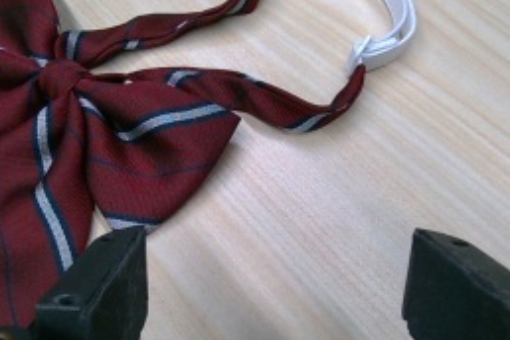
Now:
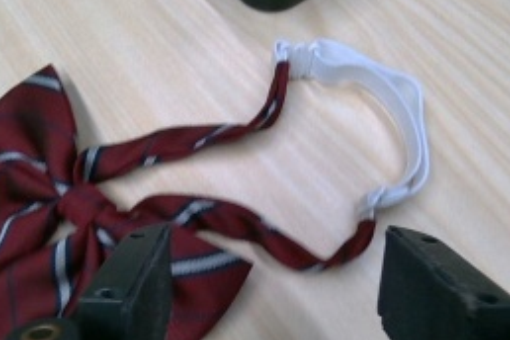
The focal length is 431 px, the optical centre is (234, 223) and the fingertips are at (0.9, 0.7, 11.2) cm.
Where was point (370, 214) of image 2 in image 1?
[359, 62]
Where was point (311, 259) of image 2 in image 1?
[303, 111]
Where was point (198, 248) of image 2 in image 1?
[183, 100]
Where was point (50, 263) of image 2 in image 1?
[31, 135]
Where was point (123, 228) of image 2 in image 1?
[104, 89]
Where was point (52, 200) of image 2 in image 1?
[33, 75]
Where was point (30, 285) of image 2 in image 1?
[11, 159]
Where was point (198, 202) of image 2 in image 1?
[182, 71]
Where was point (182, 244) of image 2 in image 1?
[165, 98]
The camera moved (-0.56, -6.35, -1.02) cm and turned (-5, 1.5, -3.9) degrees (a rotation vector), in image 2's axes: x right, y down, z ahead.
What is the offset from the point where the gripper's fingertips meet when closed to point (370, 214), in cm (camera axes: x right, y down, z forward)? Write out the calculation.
Same point in image 1: (359, 62)
Lens distortion: small
Corrected for the turn = (359, 62) rotated by (5, -1.5, 3.9) degrees = (363, 28)
Parallax in y = 28 - 214 = -186 px
Pixels from centre = 28 - 223 = -195 px
Depth = (focal length * move down - pixels from centre * move ahead) / parallax = (431 * (-6.35) - (-195) * (-1.02)) / (-186) = (-2736.85 - 198.9) / (-186) = -2935.75 / (-186) = 15.8 cm
Right of the camera = (x - centre x) * depth / focal length = (370 - 234) * 15.8 / 431 = 5.0 cm
Down from the camera = (y - centre y) * depth / focal length = (214 - 223) * 15.8 / 431 = -0.3 cm
From the fingertips = (right, down, depth) - fingertips = (5.0, -0.3, 15.8) - (0.9, 0.7, 11.2) = (4.1, -1.0, 4.6) cm
Would the fingertips close on that exact spot? no
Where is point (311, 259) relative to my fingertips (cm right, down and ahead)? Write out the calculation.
Same point in image 1: (303, 111)
Lens distortion: small
Corrected for the turn = (303, 111) rotated by (5, -1.5, 3.9) degrees = (302, 75)
Parallax in y = 75 - 259 = -184 px
Pixels from centre = 75 - 223 = -148 px
Depth = (focal length * move down - pixels from centre * move ahead) / parallax = (431 * (-6.35) - (-148) * (-1.02)) / (-184) = (-2736.85 - 150.96) / (-184) = -2887.81 / (-184) = 15.7 cm
Right of the camera = (x - centre x) * depth / focal length = (311 - 234) * 15.7 / 431 = 2.8 cm
Down from the camera = (y - centre y) * depth / focal length = (259 - 223) * 15.7 / 431 = 1.3 cm
From the fingertips = (right, down, depth) - fingertips = (2.8, 1.3, 15.7) - (0.9, 0.7, 11.2) = (1.9, 0.6, 4.5) cm
Would the fingertips close on that exact spot? no
